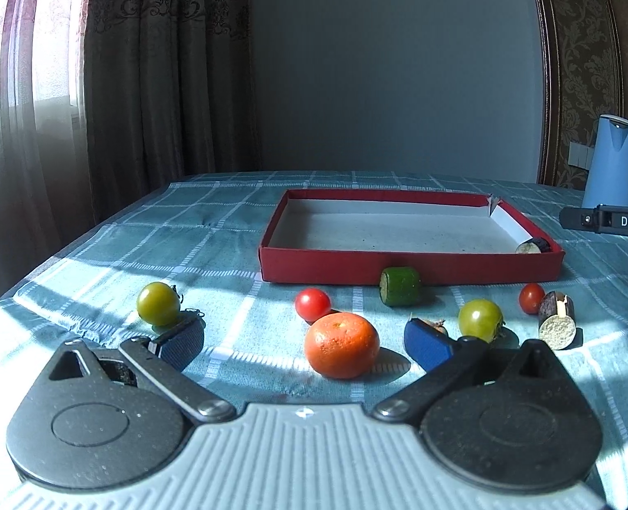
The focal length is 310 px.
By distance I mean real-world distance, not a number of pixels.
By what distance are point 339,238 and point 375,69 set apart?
3.430 ft

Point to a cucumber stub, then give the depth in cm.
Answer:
(400, 286), 23.3 cm

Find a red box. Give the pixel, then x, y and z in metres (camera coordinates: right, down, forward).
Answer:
(339, 266), at (0.022, 0.010, 0.258)

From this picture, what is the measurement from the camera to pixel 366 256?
0.25 meters

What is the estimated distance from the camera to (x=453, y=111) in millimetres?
1030

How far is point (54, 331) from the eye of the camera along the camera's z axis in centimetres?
19.2

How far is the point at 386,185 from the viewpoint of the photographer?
0.59 meters

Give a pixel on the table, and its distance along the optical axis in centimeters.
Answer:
[107,248], 34.5 centimeters

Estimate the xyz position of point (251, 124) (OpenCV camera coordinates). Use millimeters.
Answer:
(-286, -599, 1295)

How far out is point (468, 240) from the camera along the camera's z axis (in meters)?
0.35

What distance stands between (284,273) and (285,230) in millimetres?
113

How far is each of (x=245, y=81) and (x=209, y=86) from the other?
0.703 ft

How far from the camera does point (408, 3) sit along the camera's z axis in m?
0.89

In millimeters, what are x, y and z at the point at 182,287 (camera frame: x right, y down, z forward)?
(-124, 31, 269)

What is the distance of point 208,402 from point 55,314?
0.27 metres

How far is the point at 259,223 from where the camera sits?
0.40 meters

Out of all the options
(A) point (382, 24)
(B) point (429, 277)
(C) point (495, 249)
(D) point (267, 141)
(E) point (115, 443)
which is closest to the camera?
(E) point (115, 443)

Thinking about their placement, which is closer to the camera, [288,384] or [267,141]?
[288,384]

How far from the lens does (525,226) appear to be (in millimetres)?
335

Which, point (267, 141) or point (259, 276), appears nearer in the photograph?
point (259, 276)

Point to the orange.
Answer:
(342, 345)

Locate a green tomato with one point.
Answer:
(158, 303)
